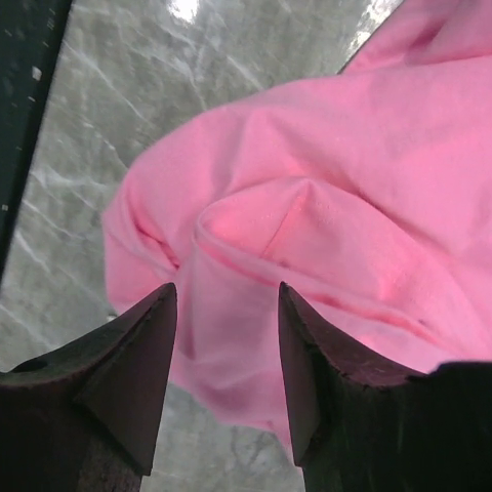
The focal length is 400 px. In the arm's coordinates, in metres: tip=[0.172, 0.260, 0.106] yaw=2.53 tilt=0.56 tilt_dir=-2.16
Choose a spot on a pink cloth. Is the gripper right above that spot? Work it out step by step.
Pink cloth: pixel (390, 187)
Spot straight below the gripper: (230, 259)
Error right in the picture ≈ 0.074 m
Error up in the picture ≈ 0.031 m
Picture right, in the arm's axes = (cos(yaw), sin(yaw)) = (cos(2.53), sin(2.53)) = (-0.819, 0.574)
Picture up, in the arm's axes = (-sin(yaw), cos(yaw)) = (-0.574, -0.819)
Move = error right · picture right + error up · picture up = 0.074 · (-0.819, 0.574) + 0.031 · (-0.574, -0.819) = (-0.078, 0.017) m
Goal = tip + move = (0.172, 0.260) + (-0.078, 0.017) = (0.094, 0.277) m
Length of the move = √((-0.078)² + 0.017²) = 0.080 m
Lined up (within 0.02 m)? 0.080 ≥ 0.02, so no
